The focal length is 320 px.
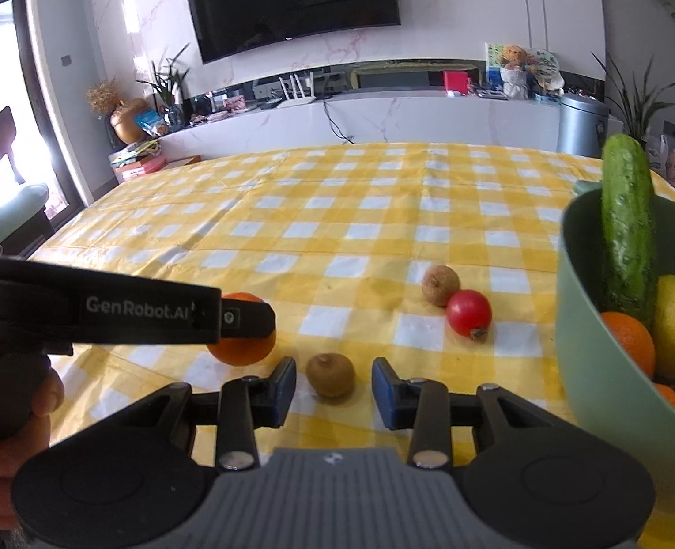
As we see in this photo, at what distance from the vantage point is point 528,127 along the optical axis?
4.381 ft

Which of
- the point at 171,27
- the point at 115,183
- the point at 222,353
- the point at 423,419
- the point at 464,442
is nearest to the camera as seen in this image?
the point at 423,419

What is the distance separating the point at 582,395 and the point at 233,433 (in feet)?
0.447

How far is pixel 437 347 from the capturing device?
0.189m

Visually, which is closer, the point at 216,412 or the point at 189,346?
the point at 216,412

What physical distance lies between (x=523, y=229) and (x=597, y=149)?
137.4 centimetres

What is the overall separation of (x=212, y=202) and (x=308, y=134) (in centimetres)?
142.2

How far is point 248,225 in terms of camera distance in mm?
347

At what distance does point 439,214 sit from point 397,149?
209 mm

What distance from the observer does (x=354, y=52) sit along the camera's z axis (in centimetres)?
155.0

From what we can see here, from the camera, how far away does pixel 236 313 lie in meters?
0.137

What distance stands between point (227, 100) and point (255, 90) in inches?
8.91

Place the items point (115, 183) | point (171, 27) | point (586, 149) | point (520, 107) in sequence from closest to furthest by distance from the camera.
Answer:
point (586, 149) < point (520, 107) < point (171, 27) < point (115, 183)

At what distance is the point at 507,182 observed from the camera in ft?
1.146

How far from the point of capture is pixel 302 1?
1.328 m

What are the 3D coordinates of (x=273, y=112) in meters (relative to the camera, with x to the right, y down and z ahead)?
(-0.348, -0.889, 1.645)

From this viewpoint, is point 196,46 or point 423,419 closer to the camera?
point 423,419

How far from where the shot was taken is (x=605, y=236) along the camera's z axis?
13.9 centimetres

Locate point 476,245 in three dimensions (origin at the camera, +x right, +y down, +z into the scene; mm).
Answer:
(116, -25, 261)

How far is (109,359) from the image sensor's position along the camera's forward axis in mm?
216

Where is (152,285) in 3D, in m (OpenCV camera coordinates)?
(-0.055, 0.003, 0.088)

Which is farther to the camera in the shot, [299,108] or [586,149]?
[299,108]

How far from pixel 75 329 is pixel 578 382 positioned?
7.06 inches
